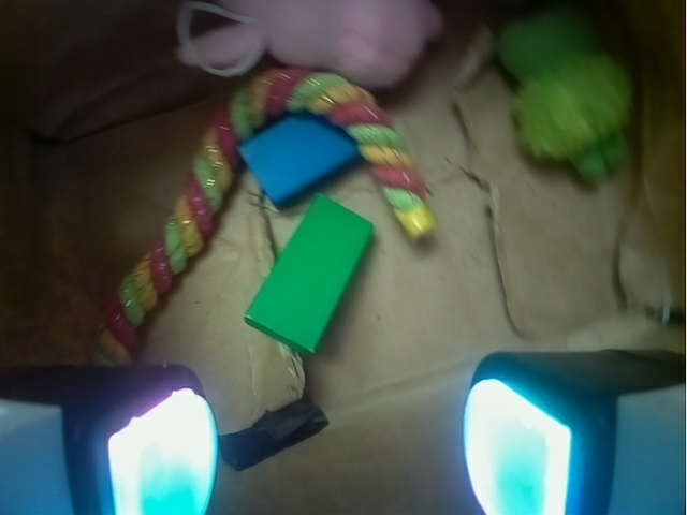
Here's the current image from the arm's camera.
distance from camera to point (450,174):
7.2 inches
range to point (441,417):
6.8 inches
3D dist point (191,342) to point (450,174):
6.1 inches
point (257,481) camera depth:
6.9 inches
point (376,395) camera distance:
7.0 inches
distance from camera to point (191,342):
6.7 inches
